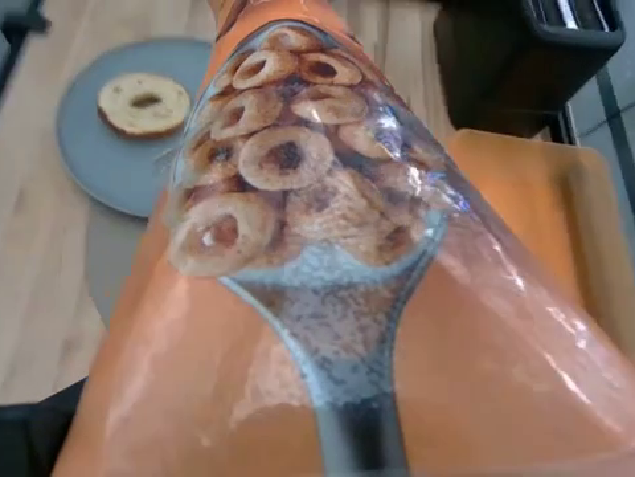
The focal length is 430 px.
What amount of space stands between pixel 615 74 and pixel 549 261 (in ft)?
6.339

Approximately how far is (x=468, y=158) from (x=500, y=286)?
0.513 metres

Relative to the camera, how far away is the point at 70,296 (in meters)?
0.413

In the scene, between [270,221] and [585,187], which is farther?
[585,187]

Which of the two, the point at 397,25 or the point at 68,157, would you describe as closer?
the point at 68,157

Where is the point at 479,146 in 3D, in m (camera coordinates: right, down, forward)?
(0.191, -0.109, 0.530)

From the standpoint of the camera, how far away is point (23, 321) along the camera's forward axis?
393 mm

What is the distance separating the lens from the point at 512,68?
0.505m

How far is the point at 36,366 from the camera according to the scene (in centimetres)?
38.0

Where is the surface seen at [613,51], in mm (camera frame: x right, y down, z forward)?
(312, -199, 485)

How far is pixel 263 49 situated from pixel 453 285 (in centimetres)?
7.4

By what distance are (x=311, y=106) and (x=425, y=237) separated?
0.120 ft

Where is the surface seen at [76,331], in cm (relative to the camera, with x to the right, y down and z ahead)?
(-23.8, 9.2, 40.0)

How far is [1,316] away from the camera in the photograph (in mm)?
391

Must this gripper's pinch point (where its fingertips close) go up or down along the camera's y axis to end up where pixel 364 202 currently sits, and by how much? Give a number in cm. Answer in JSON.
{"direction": "up", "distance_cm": 2.5}

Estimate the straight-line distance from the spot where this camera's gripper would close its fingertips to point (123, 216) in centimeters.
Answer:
41.1

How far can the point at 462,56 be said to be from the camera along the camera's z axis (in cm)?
58.7

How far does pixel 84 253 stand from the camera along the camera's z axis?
43.2 cm

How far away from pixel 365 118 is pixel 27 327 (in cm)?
43.9

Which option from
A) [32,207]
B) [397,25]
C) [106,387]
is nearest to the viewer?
[106,387]

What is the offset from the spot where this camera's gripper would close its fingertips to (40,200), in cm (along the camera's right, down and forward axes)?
(-30.6, -6.1, 33.5)

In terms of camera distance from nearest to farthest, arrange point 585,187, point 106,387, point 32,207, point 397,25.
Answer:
point 106,387
point 32,207
point 585,187
point 397,25

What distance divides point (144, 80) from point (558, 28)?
18.41 inches

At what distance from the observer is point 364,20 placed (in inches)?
25.85

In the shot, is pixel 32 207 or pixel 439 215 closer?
pixel 439 215

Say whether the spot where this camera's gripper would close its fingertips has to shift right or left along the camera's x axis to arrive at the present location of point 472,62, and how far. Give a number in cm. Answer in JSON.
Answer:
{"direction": "right", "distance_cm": 19.5}

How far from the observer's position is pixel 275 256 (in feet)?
0.211
